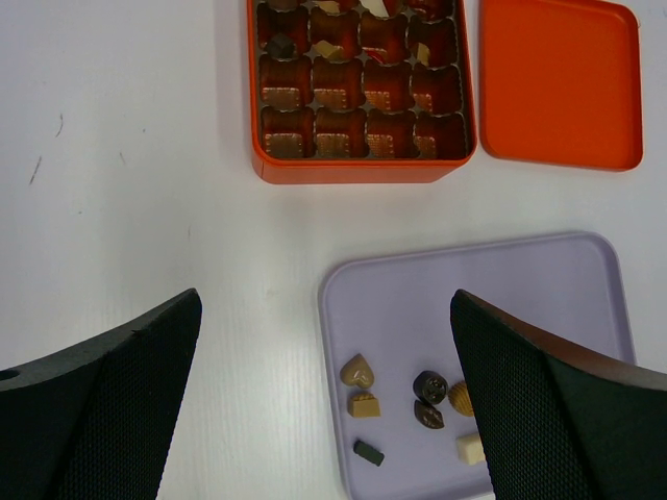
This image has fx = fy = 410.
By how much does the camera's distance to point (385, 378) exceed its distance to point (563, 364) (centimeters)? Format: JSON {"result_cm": 27.9}
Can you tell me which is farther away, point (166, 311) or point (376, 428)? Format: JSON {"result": "point (376, 428)"}
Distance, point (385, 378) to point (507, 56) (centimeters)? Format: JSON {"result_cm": 34.4}
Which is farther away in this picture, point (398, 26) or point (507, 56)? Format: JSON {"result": "point (507, 56)"}
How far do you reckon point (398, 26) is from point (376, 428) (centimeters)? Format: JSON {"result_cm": 35.5}
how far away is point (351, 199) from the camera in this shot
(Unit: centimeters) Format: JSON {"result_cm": 37.2}
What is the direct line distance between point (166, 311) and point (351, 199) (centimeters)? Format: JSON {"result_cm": 26.8}
